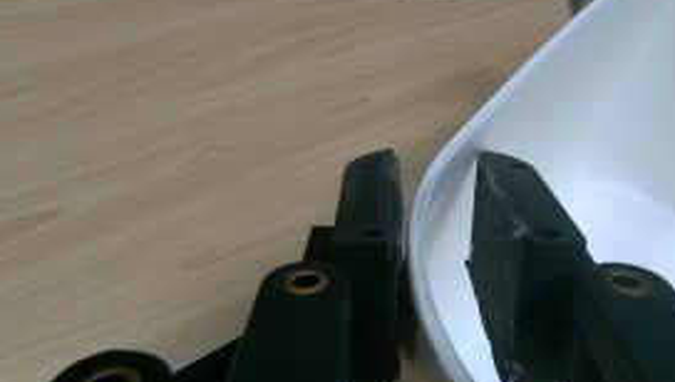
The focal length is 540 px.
As for the surface at (68, 192) and the surface at (115, 333), the farther away is the surface at (68, 192).
From the viewpoint of this photo, the bin near (663, 132) is 0.24 m away.
The surface at (626, 132) has a depth from the camera of 0.25 m.
The depth of the surface at (361, 31) is 0.38 m.
